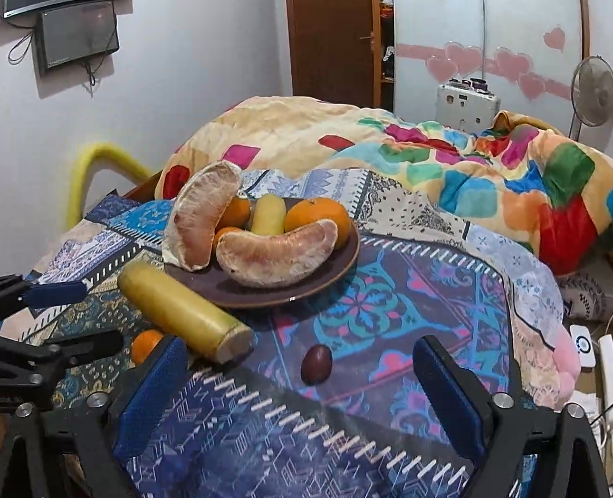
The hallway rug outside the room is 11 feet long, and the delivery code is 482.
(1) Please tell me the depth of the long yellow fruit at (x=183, y=310) as seen from the camera.
Solution: 18 cm
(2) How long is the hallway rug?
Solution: 11 feet
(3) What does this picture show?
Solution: A robot gripper is positioned over a patterned cloth holding a plate of fruit pieces, with more items lying loose beside it.
(4) Which has the lower depth value, the spot at pixel (x=382, y=111) or the spot at pixel (x=461, y=268)?
Solution: The spot at pixel (x=461, y=268)
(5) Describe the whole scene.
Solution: In a bedroom, a dark plate with orange fruits, large peeled citrus segments and a yellow piece sits on a blue patterned cloth. A yellow cylindrical piece, a small orange item and a small dark oval item lie near it, with black and blue gripper parts in the foreground. Behind are a colourful bedspread, a fan and a pale wardrobe decorated with pink hearts.
(6) How far away does the small dark fruit at (x=316, y=364) sit from the point where this was shot?
Solution: 18 cm
(7) From the camera, how far is the brown plate at (x=335, y=274)?
Solution: 24 cm
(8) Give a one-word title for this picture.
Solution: Fruit
